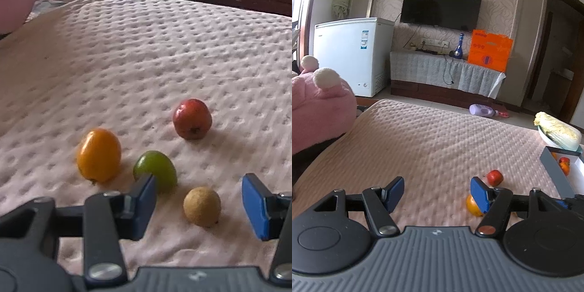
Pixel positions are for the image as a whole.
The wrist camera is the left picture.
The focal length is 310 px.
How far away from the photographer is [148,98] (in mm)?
301

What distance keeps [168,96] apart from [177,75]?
36 millimetres

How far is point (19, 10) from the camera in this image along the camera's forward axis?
16.43 inches

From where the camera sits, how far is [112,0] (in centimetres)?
52.2

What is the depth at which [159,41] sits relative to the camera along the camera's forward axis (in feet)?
1.27

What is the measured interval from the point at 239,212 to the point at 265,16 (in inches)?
13.96

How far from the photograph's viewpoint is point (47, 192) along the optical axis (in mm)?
225

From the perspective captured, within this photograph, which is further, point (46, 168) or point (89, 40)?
point (89, 40)

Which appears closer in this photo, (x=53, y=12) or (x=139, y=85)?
(x=139, y=85)

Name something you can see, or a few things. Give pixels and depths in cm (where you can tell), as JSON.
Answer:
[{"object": "orange fruit", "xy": [99, 155], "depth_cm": 21.8}, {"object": "brown round fruit", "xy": [201, 206], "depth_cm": 18.7}, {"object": "red fruit", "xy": [192, 118], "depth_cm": 23.9}, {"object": "green fruit", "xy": [155, 167]}]

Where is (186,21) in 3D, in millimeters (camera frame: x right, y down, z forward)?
(56, -179, 428)

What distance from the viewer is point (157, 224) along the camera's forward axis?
0.655 ft

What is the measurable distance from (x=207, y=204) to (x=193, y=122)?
0.07m

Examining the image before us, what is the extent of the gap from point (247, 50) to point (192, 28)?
0.10 m

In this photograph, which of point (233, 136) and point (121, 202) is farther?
point (233, 136)

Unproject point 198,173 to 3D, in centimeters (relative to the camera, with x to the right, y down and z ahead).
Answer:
(3.8, 2.0, 22.7)

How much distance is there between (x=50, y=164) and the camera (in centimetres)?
24.8

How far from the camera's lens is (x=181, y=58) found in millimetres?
348
